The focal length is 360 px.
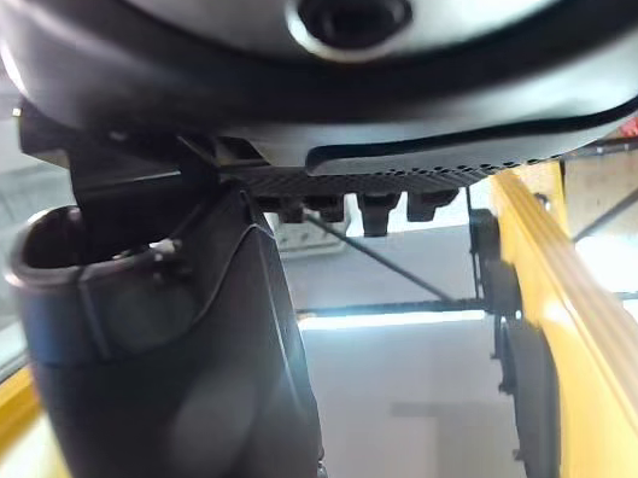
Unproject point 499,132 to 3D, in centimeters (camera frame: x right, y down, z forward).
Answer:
(3.1, -1.8, 6.4)

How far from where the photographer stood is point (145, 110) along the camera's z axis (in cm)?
5.4

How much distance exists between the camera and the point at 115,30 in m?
0.05

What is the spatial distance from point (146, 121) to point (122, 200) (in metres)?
0.01

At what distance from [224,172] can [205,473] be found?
0.06 meters

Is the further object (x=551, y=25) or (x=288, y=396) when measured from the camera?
(x=288, y=396)

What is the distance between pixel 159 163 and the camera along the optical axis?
0.06 m

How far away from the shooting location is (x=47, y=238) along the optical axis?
6.2cm

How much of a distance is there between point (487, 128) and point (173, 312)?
0.06m

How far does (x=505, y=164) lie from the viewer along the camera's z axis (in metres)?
0.08

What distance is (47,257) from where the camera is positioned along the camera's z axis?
60 mm

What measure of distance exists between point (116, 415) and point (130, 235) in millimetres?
29

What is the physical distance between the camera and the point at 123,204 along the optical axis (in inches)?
2.47

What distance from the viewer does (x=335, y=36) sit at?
52mm

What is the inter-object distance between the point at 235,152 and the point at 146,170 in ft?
0.05

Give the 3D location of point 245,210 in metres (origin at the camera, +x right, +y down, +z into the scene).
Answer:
(-0.015, -0.006, 0.075)

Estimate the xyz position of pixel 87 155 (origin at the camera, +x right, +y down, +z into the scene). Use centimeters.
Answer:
(-3.9, -1.4, 6.2)

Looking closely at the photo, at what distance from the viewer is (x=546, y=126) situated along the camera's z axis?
0.06 metres

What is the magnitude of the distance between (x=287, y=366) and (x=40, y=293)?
0.152ft

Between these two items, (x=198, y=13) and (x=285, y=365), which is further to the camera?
(x=285, y=365)

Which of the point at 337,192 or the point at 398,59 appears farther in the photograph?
the point at 337,192
